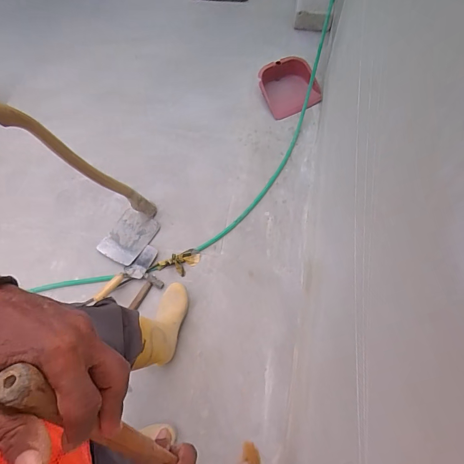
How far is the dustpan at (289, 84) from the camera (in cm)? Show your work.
Edge pixels: (277, 60), (300, 111)
Actual size ≈ 27.1 cm
Size in the image = √((300 − 277)² + (111 − 60)²) = 56 px
Focal length ≈ 330 px
Distance from the camera = focal length × actual size / size in the image = 330 × 27.1 / 56 = 159.7 cm
